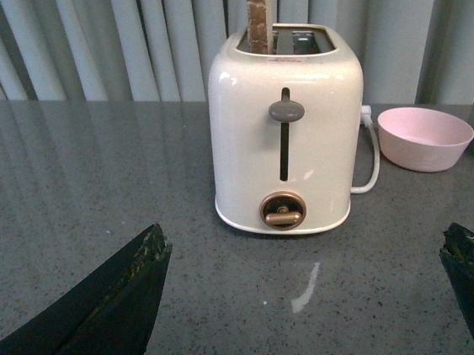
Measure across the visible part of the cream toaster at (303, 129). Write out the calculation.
Physical size ≈ 12.1 cm
Opposite edges: (210, 129), (358, 129)
Apparent size = 358 - 210 = 148 px
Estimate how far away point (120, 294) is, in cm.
7.4
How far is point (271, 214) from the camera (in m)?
0.284
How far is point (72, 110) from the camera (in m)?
0.614
